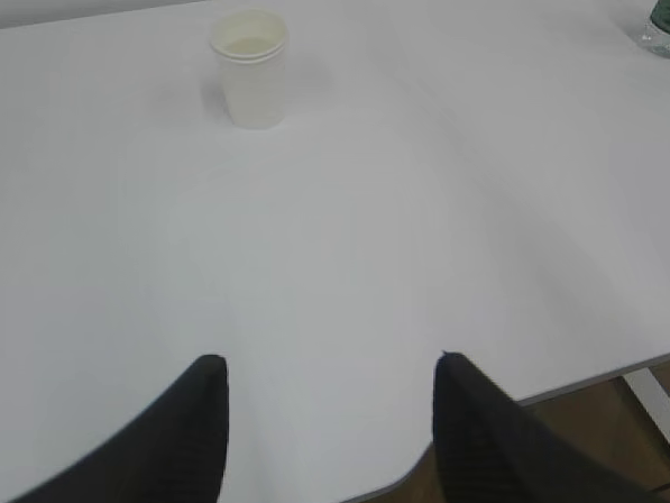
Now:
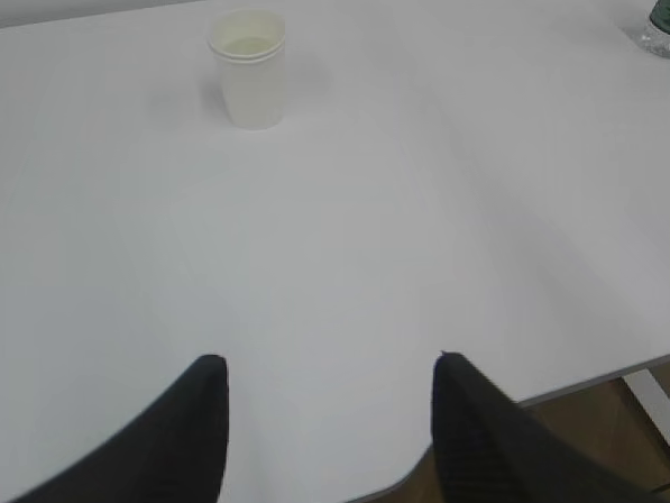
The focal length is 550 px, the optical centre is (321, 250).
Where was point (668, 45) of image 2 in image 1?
[668, 45]
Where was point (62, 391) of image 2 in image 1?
[63, 389]
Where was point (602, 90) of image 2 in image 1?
[602, 90]
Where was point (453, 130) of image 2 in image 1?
[454, 130]
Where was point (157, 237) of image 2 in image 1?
[158, 236]
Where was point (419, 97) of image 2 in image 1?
[419, 97]
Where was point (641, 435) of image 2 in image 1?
[642, 435]
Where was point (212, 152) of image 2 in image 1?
[213, 151]
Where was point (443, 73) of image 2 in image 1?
[444, 73]
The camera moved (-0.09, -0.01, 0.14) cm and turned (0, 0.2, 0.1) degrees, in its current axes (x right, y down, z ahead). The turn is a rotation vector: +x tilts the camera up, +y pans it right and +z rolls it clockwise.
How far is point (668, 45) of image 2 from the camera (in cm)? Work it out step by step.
In image 1: (668, 45)
Lens distortion: small
Corrected for the turn = (668, 45) rotated by (0, -0.2, -0.1) degrees = (665, 45)
Disparity in x = 665 - 668 = -3 px, too small to triangulate
Estimated depth ≈ 60.6 cm
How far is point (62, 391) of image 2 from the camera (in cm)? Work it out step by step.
In image 1: (63, 389)
Lens distortion: small
Corrected for the turn = (63, 389) rotated by (0, -0.2, -0.1) degrees = (61, 390)
Disparity in x = 61 - 62 = -1 px, too small to triangulate
Estimated depth ≈ 37.2 cm
